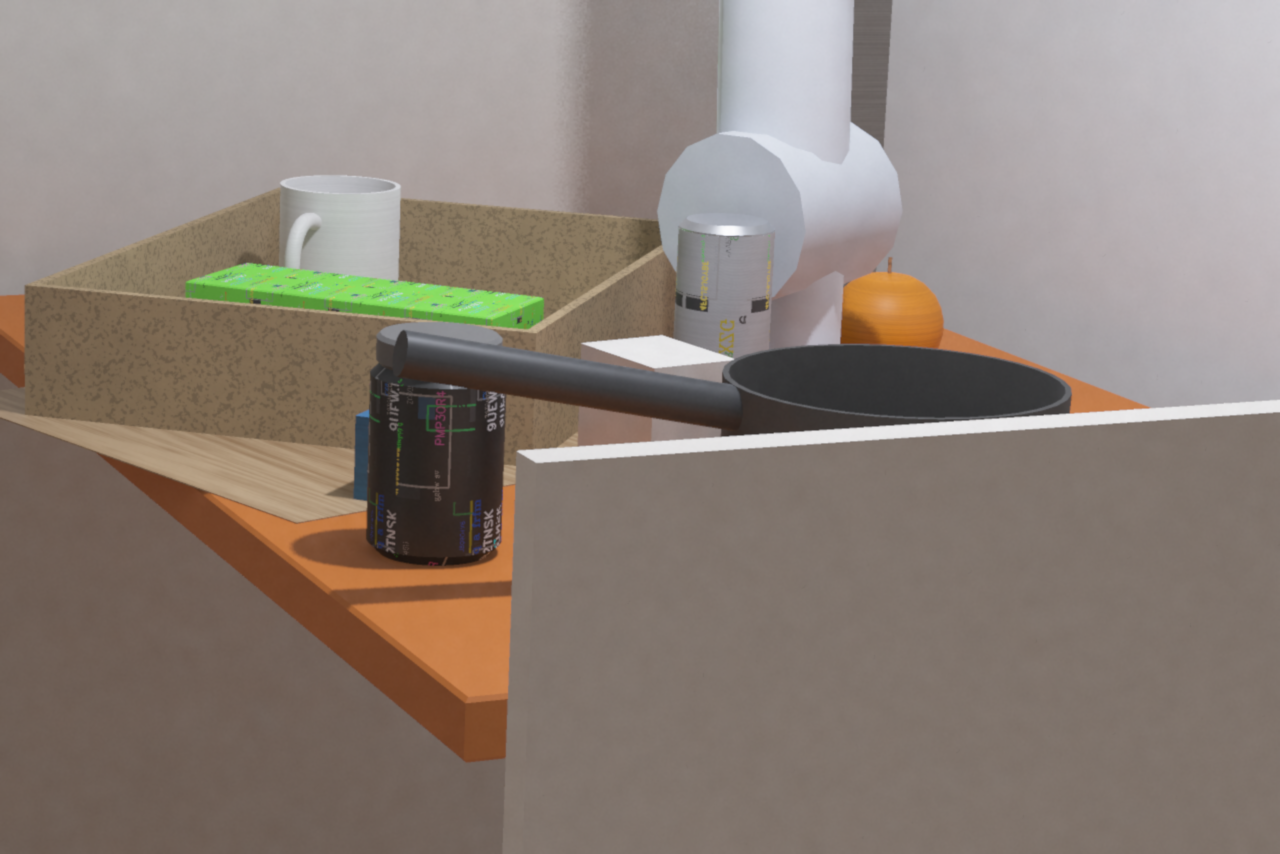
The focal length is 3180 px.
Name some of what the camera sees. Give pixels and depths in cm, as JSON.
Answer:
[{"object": "jar", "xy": [433, 460], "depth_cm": 151.9}]

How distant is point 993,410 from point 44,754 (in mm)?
937

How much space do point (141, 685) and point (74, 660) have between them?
5.5 cm

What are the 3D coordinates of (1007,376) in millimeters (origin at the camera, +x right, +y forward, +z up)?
(185, 1603, 25)

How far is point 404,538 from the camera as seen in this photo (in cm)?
153.0

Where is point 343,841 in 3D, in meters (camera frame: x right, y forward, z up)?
(-0.224, 2.401, -0.313)

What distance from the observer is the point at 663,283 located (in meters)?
1.995

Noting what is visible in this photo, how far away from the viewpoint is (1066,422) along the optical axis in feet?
4.392

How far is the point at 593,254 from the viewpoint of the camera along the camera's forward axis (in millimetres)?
2114

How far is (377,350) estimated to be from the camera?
153.2 cm

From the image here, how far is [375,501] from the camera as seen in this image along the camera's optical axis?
153.9 cm

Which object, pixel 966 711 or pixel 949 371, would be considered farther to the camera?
pixel 949 371

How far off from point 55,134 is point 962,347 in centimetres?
63.8

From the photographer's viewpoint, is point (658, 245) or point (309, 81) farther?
point (309, 81)

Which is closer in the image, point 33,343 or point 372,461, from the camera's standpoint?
point 372,461

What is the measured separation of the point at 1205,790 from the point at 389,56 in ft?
3.475

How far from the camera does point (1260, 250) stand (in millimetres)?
2003

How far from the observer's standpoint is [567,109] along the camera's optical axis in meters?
2.345
